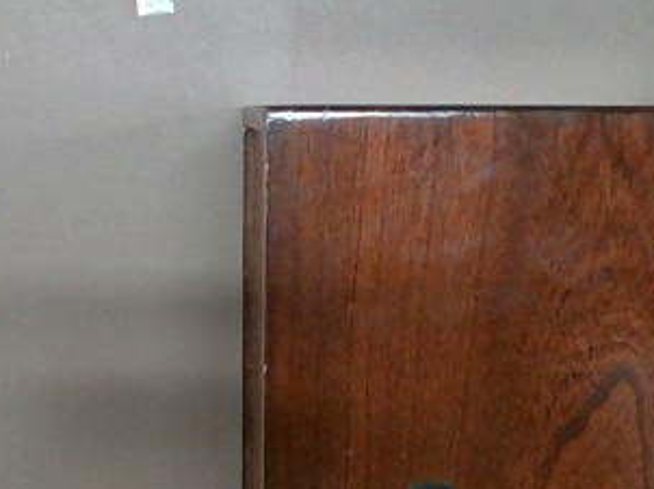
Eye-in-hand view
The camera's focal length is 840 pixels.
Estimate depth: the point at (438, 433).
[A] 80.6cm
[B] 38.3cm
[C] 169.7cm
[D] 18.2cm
B

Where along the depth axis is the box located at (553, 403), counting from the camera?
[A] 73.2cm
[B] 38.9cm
B

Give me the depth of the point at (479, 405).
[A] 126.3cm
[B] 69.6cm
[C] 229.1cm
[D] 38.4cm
D

